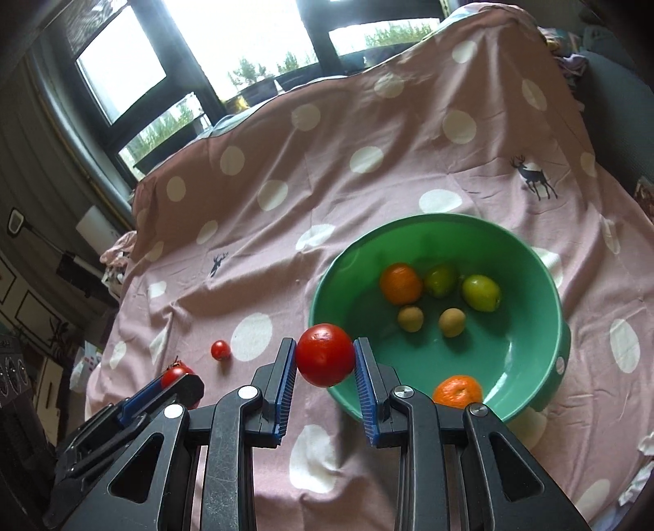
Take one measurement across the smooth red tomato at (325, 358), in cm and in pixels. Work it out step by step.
Real size: about 3.0 cm
Edge pixels: (325, 324), (325, 387)
Size in pixels = 387 - 324 = 63 px
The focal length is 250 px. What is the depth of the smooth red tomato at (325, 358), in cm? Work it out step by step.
Distance from the camera = focal length * real size / size in pixels = 250 * 3.0 / 63 = 11.9 cm
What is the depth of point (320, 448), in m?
0.174
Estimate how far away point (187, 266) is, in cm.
49.5
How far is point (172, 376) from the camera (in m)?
0.135
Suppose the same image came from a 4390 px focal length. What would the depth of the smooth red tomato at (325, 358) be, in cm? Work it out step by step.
Distance from the camera = focal length * real size / size in pixels = 4390 * 3.0 / 63 = 209.0 cm
